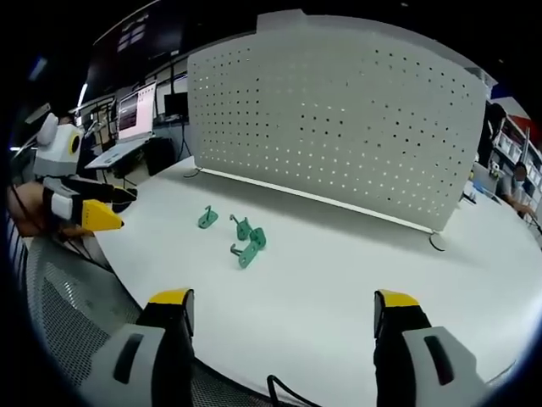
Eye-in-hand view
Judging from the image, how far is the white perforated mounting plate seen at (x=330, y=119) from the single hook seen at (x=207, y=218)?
11.7 in

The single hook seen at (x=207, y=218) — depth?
12.7 in

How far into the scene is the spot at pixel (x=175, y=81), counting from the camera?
128.1 in

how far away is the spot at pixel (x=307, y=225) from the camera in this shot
13.0 in

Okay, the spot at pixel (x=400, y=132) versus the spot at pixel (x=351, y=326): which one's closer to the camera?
the spot at pixel (x=351, y=326)

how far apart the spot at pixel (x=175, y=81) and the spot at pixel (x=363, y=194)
211.4 in

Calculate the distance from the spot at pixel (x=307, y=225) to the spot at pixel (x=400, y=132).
9.8 in

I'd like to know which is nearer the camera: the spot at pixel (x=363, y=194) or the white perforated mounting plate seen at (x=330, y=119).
the white perforated mounting plate seen at (x=330, y=119)

